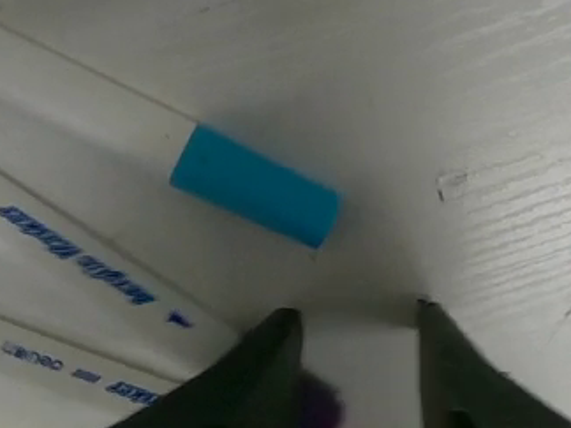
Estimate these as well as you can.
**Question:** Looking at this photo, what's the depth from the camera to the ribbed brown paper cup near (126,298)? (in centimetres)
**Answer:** This image doesn't seem to have a ribbed brown paper cup in it.

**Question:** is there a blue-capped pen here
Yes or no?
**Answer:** Yes.

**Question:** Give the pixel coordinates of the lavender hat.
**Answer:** This image doesn't seem to have a lavender hat in it.

